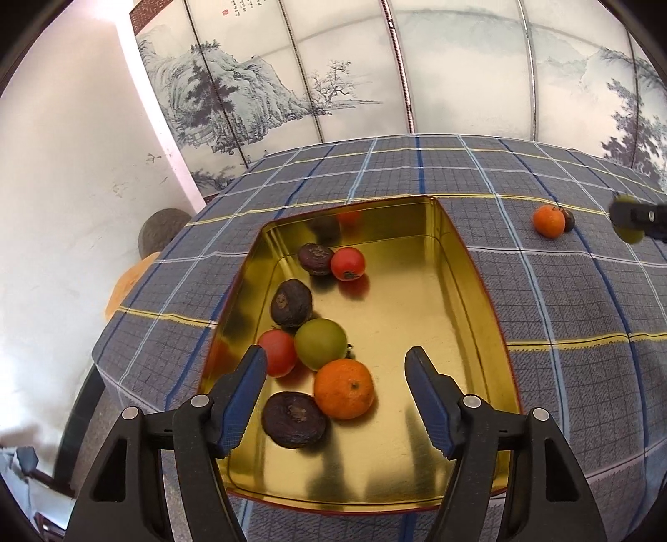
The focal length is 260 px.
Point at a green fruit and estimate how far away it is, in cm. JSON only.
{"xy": [320, 341], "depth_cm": 16.2}
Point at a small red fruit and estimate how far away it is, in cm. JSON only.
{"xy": [348, 264], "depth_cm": 21.9}
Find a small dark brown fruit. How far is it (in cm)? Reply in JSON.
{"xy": [313, 257], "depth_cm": 23.5}
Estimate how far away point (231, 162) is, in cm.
134.0
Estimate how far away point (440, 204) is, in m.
0.211
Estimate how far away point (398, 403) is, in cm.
15.0
